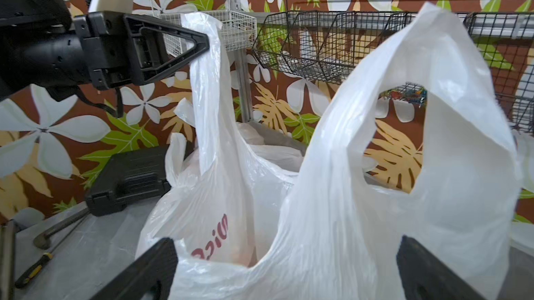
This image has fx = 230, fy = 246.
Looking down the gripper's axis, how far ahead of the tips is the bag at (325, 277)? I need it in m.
0.020 metres
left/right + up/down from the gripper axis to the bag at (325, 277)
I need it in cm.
right: 2.2 centimetres, down: 5.0 centimetres
